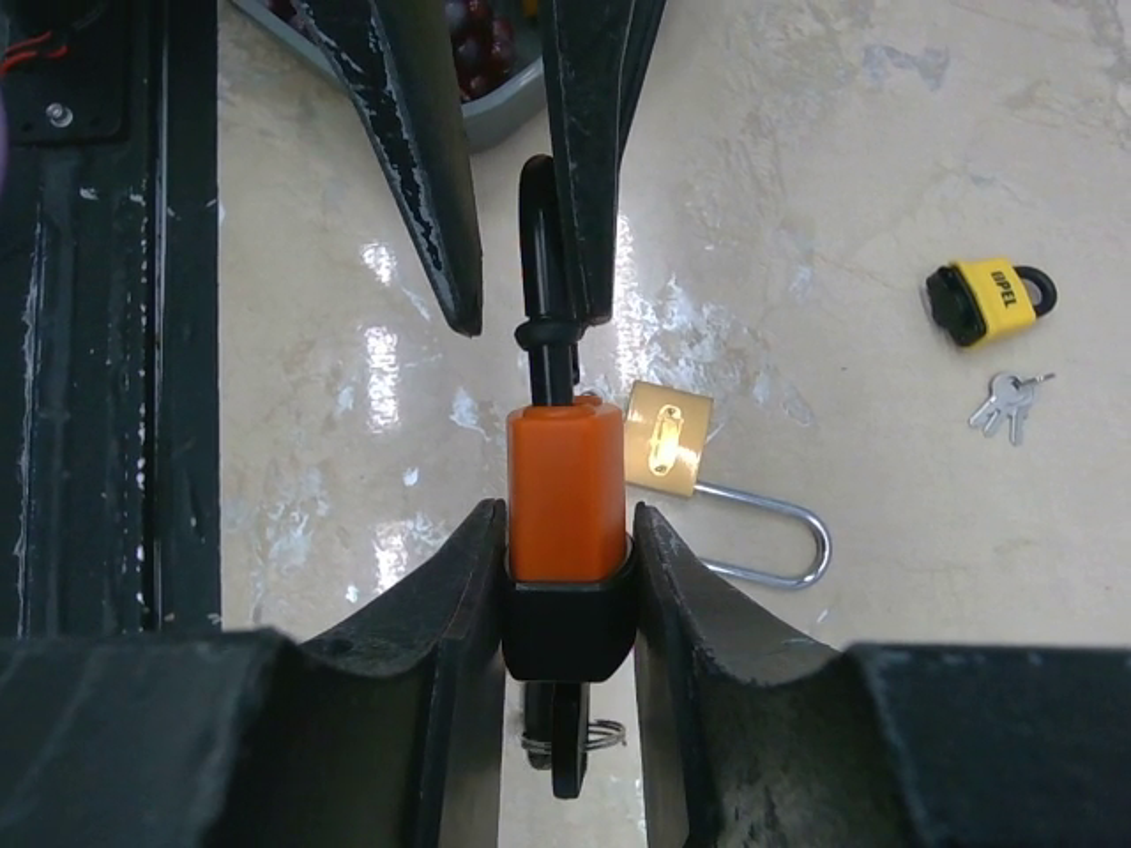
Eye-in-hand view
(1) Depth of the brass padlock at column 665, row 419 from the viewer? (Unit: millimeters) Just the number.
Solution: 379
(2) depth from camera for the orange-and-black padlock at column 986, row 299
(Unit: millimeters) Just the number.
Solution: 378
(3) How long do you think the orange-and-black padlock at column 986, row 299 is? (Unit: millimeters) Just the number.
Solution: 73
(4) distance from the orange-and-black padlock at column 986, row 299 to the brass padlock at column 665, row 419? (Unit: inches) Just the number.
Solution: 7.4
